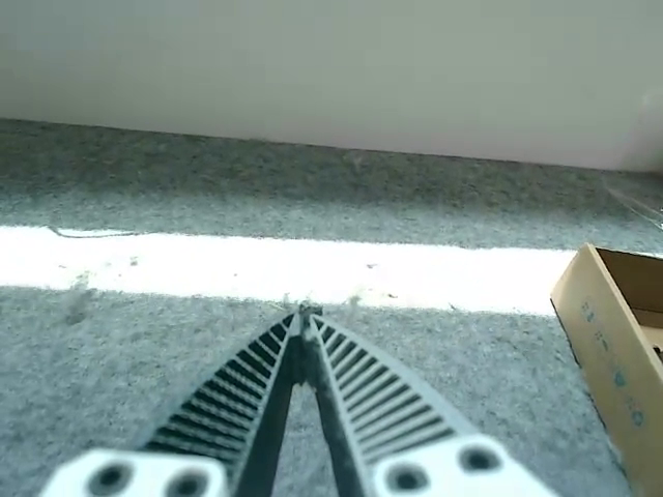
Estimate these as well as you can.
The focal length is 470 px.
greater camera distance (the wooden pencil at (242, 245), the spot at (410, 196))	Not in frame
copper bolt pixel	Not found
the spot at (332, 20) distance from the grey worktop at (124, 352) (millimetres)	304
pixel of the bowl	Not in the image
